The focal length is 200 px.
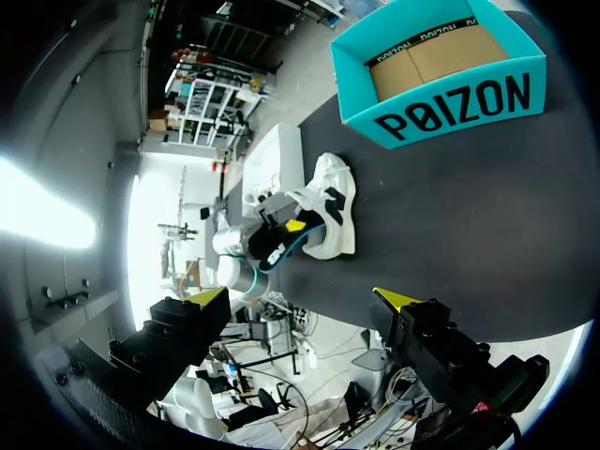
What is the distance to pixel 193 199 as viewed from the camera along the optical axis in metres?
4.285

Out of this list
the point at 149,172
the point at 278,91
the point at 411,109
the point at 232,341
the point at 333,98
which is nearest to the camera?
the point at 411,109

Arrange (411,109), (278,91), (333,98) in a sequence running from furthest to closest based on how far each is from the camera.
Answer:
(278,91)
(333,98)
(411,109)

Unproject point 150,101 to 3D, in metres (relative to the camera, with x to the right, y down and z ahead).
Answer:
(-3.604, -2.848, 3.041)

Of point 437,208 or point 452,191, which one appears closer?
point 452,191

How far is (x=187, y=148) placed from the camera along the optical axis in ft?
14.067

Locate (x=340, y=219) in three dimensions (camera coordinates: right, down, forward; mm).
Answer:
(93, -3, 467)

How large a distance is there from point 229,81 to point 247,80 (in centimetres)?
31.6

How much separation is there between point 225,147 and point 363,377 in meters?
5.362

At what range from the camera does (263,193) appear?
2.560 ft

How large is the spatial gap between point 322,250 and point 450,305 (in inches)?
12.08

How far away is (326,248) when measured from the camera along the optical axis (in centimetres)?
44.9

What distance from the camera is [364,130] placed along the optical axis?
340mm

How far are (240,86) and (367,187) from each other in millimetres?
3445

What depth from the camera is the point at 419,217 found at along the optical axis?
0.350m

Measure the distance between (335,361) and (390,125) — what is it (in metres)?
1.869

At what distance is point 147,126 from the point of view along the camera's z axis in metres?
3.524

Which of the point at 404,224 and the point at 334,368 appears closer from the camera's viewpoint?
the point at 404,224

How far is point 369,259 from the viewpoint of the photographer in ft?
1.471

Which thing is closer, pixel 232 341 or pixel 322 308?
pixel 322 308

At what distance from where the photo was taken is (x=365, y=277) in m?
0.455

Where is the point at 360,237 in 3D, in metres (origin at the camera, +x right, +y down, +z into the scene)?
(0.146, 0.041, 0.478)

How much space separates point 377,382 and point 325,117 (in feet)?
4.282
